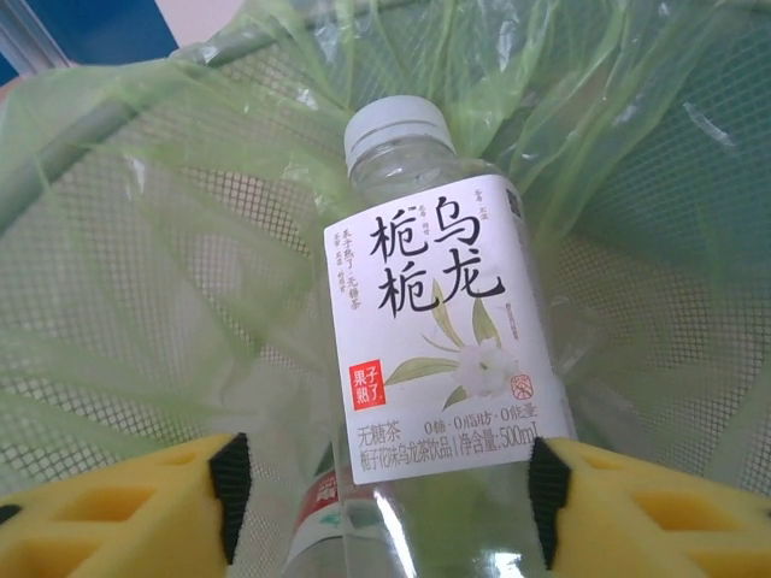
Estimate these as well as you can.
Operator: what vertical direction in the picture gets the gripper away from the cap at (394, 117), down or up? Answer in JSON.
Robot: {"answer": "down"}
Operator: Measured perpendicular to the gripper's pointing axis, is the bottle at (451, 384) at most 4 cm away? Answer in JSON.
Robot: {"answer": true}
Operator: where is the bottle at (451, 384) relative to the red label at (368, 390) in camera left/right, up/down, forward/back terms? (in cm) Use signs: + is right and down and forward. Answer in JSON.
Robot: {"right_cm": 2.2, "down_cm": -0.3, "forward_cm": -0.8}
Operator: Picture the gripper moving 7 cm forward the way it points: would its fingertips end up past the cap at (394, 117)? Answer in JSON.
Robot: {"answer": false}
